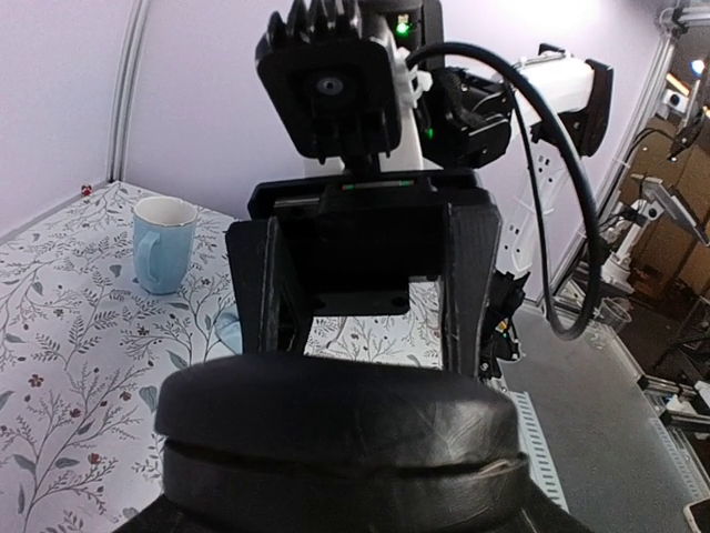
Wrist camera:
Between the spot at pixel column 145, row 250 and the spot at pixel column 88, row 209, the one closer to the camera is the spot at pixel column 145, row 250.
From the viewpoint of this photo, the spot at pixel column 625, row 103 is 23.1 inches away.
The depth of the spot at pixel column 414, row 251 is 6.0 inches.
In camera coordinates, the spot at pixel column 74, row 173 has a depth of 23.3 inches.
